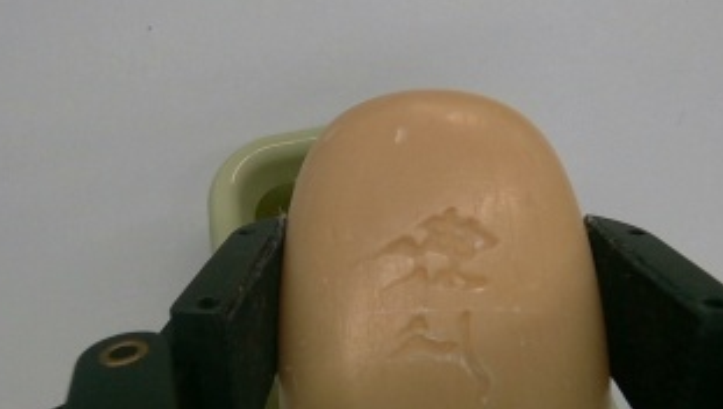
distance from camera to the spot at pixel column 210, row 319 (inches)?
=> 2.6
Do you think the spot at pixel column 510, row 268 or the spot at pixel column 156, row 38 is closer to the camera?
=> spot at pixel column 510, row 268
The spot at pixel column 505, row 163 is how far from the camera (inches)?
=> 3.3
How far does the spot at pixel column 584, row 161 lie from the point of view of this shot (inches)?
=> 6.9
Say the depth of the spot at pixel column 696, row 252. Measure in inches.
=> 6.2
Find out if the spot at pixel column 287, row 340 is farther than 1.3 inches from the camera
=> Yes.
